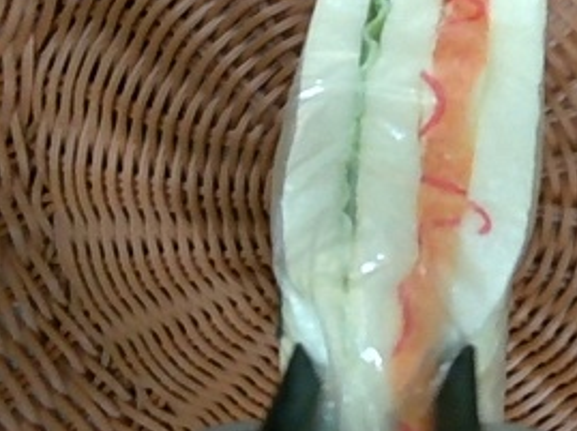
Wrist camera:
### From this vantage point, how far off is the spot at pixel (284,129)? A rough figure will do.
171 millimeters

### Which one is more distant from the lens: the spot at pixel (164,166) or the spot at pixel (385,106)?
the spot at pixel (164,166)

### Is the spot at pixel (28,95) in excess of 130 millimeters from the lens?
yep

### What's the z-distance of the spot at pixel (365,18) from the camera? A rough figure will do.
167 millimeters

### What's the range from the camera to the spot at pixel (470,305)? A rough figure will do.
150 millimeters

